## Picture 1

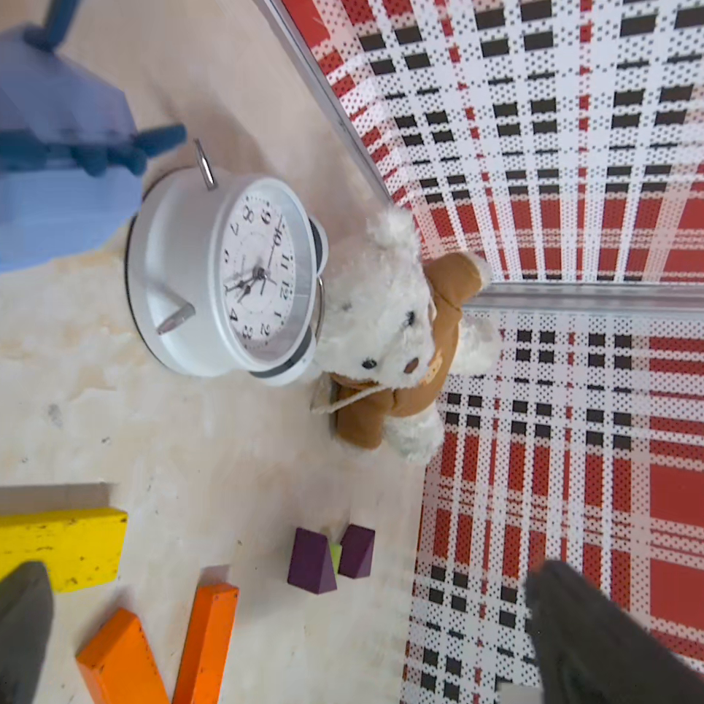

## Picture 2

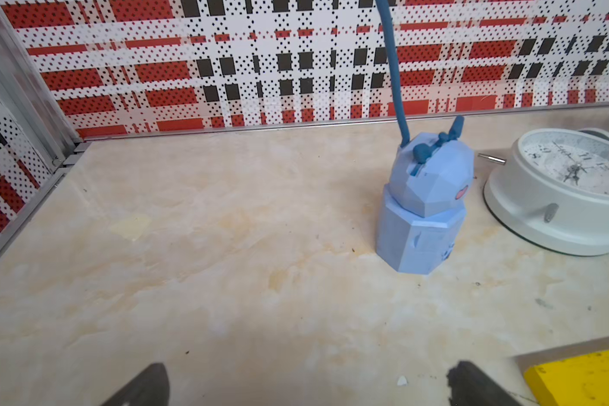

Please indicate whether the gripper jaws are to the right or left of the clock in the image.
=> Left
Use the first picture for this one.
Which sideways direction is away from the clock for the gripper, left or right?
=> Right
